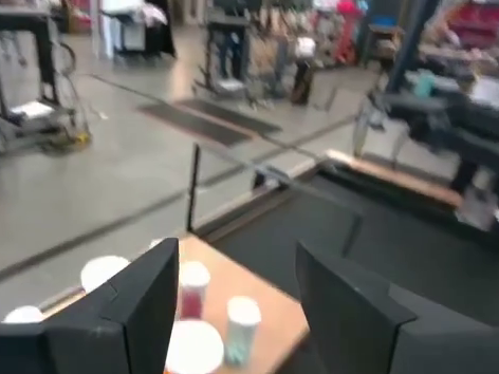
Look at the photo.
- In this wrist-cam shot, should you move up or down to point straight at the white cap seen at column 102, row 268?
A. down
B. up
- A.
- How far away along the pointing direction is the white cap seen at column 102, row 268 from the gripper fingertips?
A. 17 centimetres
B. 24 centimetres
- A.
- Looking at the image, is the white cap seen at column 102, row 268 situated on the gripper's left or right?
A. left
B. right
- A.
